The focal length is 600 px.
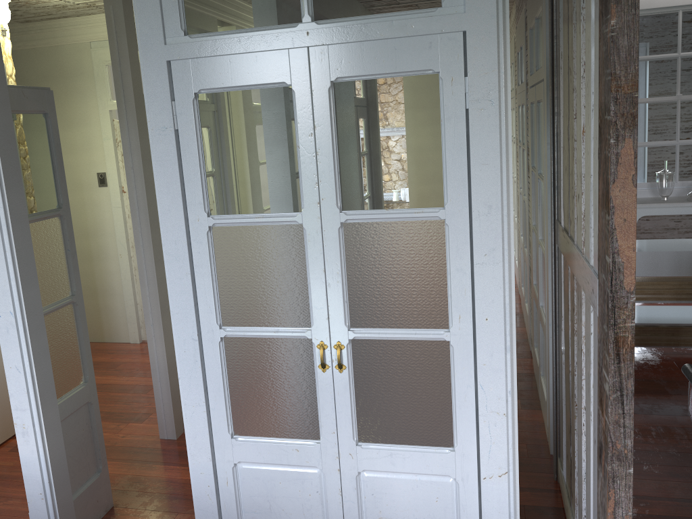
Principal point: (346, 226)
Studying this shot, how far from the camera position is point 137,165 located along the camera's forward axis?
11.6 feet

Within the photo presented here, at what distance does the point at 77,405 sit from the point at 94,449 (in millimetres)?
304

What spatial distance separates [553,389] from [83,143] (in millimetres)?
4489

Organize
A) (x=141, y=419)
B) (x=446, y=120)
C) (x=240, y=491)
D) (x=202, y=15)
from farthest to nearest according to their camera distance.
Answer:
(x=141, y=419) > (x=240, y=491) > (x=202, y=15) > (x=446, y=120)

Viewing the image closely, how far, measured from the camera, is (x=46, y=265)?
277 centimetres

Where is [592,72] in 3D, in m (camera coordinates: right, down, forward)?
(0.78, -0.49, 1.90)

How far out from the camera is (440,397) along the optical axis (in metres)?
2.15

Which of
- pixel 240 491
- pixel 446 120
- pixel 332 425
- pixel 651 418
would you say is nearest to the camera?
pixel 446 120

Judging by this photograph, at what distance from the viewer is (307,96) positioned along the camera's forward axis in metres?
2.04

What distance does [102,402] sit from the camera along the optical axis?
175 inches

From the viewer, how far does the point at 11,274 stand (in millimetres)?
2447

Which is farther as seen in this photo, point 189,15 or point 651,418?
point 651,418

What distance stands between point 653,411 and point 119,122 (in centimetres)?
374

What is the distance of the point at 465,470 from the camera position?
2.16 m

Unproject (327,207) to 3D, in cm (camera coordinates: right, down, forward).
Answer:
(-7, -7, 210)

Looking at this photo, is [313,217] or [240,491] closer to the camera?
[313,217]

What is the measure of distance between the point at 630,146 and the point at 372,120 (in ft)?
2.64

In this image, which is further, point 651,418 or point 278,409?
point 651,418

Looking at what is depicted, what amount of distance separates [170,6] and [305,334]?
1.26m

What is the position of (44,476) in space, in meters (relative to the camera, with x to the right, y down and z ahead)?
(-1.31, 1.09, 2.60)

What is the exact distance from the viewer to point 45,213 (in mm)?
2758

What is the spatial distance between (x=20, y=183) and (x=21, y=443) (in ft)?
3.67

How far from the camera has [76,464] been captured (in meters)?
2.93
